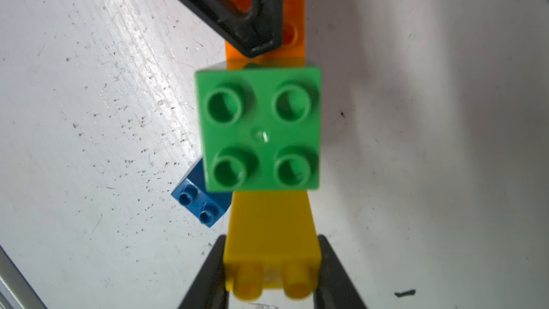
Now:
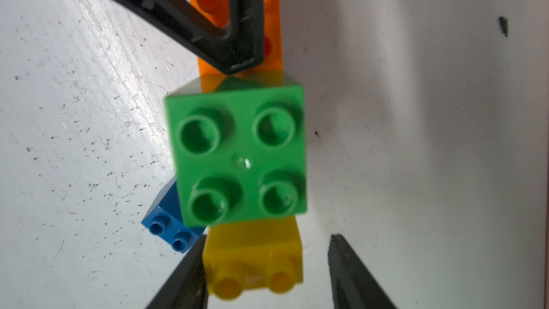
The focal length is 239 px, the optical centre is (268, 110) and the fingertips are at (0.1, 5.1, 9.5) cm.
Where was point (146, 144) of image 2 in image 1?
[176, 122]
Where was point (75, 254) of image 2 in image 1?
[111, 228]
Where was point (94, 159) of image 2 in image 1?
[130, 136]
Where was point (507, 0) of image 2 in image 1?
out of view
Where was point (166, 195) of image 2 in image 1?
[193, 169]
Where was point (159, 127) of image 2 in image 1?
[189, 106]
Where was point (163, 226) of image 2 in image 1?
[191, 197]
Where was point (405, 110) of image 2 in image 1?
[437, 90]
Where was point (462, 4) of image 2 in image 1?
out of view
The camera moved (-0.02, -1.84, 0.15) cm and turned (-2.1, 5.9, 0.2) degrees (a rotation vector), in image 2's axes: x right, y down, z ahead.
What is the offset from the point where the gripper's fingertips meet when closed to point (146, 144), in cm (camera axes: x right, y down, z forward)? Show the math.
In image 1: (176, 122)
Lens distortion: small
Corrected for the turn = (176, 122) rotated by (2.1, -5.9, -0.2) degrees = (147, 114)
Disparity in y = 114 − 144 = -30 px
Pixels from centre = 114 − 110 = 4 px
Depth = (focal length × move down − pixels from centre × move ahead) ÷ disparity = (239 × (-1.84) − 4 × 0.15) ÷ (-30) = (-439.76 − 0.6) ÷ (-30) = -440.36 ÷ (-30) = 14.7 cm
Right of the camera ≈ -7.5 cm
Down from the camera ≈ 1.9 cm
From the fingertips = (right, down, depth) − fingertips = (-7.5, 1.9, 14.7) − (0.1, 5.1, 9.5) = (-7.6, -3.2, 5.2) cm
Between the fingers? no
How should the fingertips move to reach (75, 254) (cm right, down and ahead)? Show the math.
In image 1: (111, 228)
Lens distortion: small
Corrected for the turn = (111, 228) rotated by (2.1, -5.9, -0.2) degrees = (77, 227)
Disparity in y = 227 − 254 = -27 px
Pixels from centre = 227 − 110 = 117 px
Depth = (focal length × move down − pixels from centre × move ahead) ÷ disparity = (239 × (-1.84) − 117 × 0.15) ÷ (-27) = (-439.76 − 17.55) ÷ (-27) = -457.31 ÷ (-27) = 16.9 cm
Right of the camera ≈ -13.6 cm
Down from the camera ≈ 9.5 cm
From the fingertips = (right, down, depth) − fingertips = (-13.6, 9.5, 16.9) − (0.1, 5.1, 9.5) = (-13.7, 4.4, 7.4) cm
Between the fingers? no
